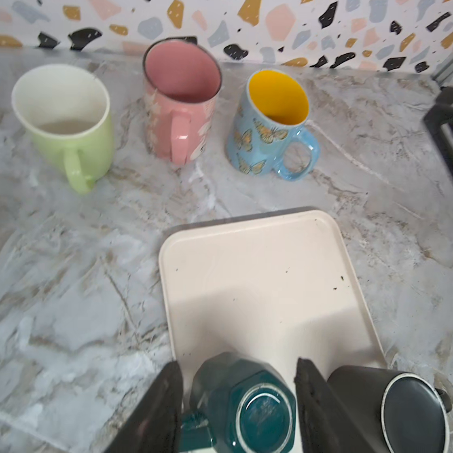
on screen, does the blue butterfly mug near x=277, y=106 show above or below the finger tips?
Above.

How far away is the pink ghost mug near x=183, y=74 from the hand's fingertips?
13.5 inches.

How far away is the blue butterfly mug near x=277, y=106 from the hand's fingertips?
14.0 inches.

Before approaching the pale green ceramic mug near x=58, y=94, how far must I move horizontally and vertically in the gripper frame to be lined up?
Left 7.5 inches, up 2.8 inches.

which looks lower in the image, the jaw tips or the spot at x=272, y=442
The spot at x=272, y=442.

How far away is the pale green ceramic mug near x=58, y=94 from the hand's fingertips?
12.9 inches.

